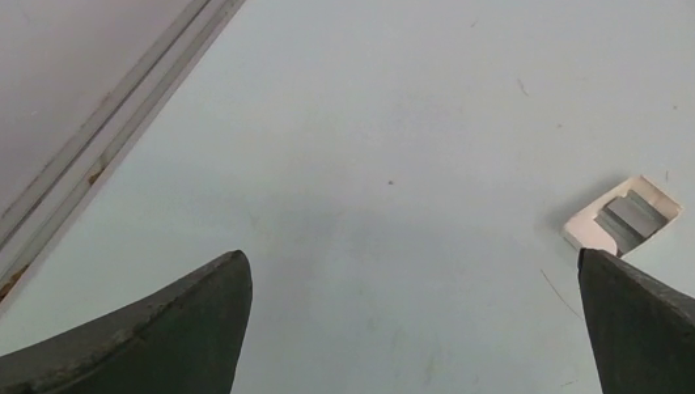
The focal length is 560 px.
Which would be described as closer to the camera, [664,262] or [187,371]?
[187,371]

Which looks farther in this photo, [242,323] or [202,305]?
[242,323]

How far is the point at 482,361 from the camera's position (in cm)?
23.9

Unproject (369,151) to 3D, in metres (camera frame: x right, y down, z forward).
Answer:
(0.014, -0.026, 0.321)

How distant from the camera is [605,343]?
12.4 cm

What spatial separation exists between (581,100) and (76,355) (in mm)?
334

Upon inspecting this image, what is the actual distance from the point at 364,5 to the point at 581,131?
185mm

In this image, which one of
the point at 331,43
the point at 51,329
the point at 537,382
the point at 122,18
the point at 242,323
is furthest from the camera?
the point at 122,18

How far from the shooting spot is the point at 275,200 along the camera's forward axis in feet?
0.985

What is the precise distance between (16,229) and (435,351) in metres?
0.244

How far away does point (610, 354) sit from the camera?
12.0 centimetres

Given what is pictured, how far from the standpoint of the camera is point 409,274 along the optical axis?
10.59 inches

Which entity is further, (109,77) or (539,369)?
(109,77)

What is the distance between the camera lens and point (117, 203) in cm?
30.1

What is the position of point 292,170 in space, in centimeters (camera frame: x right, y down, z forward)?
(-2.9, -1.4, 31.4)

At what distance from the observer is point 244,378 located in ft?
0.786

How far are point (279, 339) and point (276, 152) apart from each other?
11.3cm

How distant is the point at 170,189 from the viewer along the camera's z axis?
0.306 meters

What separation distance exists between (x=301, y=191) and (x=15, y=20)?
0.187 m

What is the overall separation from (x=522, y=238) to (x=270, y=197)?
0.436ft

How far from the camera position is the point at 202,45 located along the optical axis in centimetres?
41.2

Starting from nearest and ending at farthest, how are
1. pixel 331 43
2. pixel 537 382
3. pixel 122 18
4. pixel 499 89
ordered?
pixel 537 382, pixel 499 89, pixel 331 43, pixel 122 18

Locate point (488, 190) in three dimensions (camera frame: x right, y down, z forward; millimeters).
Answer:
(78, -4, 301)
